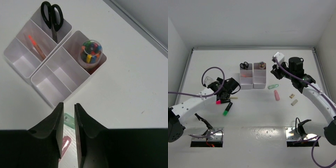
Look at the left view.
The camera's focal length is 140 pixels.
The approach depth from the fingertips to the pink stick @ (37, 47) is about 0.227 m.
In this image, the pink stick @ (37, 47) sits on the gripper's left.
